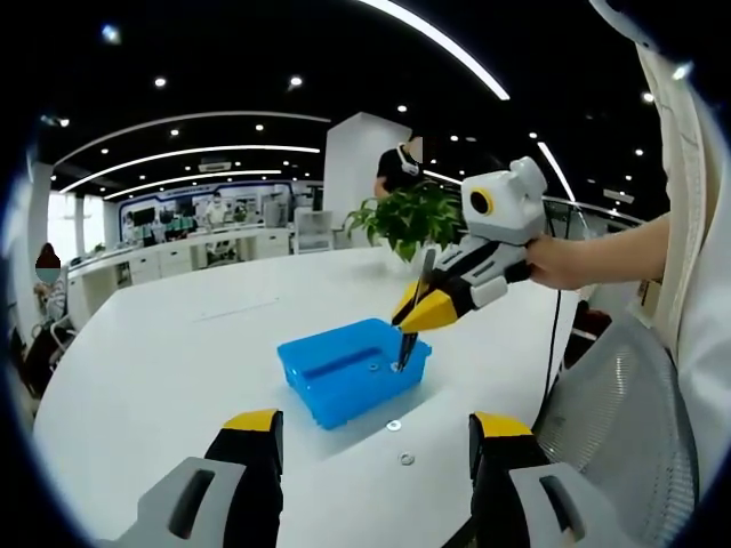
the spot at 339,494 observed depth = 16 centimetres
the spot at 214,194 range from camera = 401 centimetres
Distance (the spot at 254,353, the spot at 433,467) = 31 centimetres
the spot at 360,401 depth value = 25 centimetres
